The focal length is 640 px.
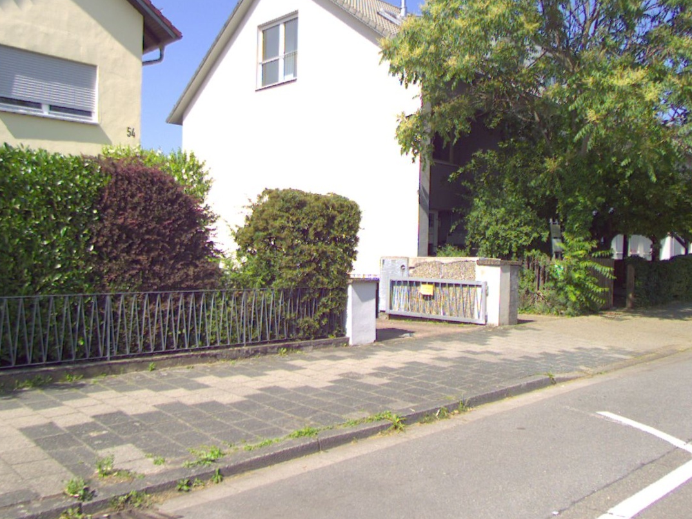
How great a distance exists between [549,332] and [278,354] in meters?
5.82

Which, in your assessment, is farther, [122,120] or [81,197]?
[122,120]

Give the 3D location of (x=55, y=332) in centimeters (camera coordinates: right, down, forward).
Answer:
(-321, 78, 680)

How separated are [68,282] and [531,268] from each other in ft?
39.8

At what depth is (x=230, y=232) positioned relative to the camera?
9.48 meters

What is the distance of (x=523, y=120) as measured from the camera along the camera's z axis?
2051 centimetres

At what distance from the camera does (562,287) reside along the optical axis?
15.7 metres

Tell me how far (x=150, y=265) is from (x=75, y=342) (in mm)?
1317

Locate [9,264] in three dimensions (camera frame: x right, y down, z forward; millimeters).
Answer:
(-3525, 51, 6405)

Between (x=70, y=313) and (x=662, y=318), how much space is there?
13.1 metres

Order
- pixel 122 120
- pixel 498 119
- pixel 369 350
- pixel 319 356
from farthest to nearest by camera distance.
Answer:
pixel 498 119 > pixel 122 120 > pixel 369 350 > pixel 319 356

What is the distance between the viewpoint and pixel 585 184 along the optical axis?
52.5 feet

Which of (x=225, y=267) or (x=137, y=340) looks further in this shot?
(x=225, y=267)

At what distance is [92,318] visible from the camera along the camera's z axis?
7.03 m

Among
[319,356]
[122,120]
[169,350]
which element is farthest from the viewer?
[122,120]

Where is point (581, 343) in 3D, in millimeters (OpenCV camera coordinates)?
(3955, 1378, 11322)

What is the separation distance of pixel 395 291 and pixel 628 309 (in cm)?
660

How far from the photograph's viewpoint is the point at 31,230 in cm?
658

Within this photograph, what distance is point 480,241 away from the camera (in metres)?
17.2

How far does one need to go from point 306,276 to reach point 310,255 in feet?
0.98

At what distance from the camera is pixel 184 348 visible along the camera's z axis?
7.87 m

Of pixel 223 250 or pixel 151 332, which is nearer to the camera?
pixel 151 332

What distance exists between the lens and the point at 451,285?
13.4m
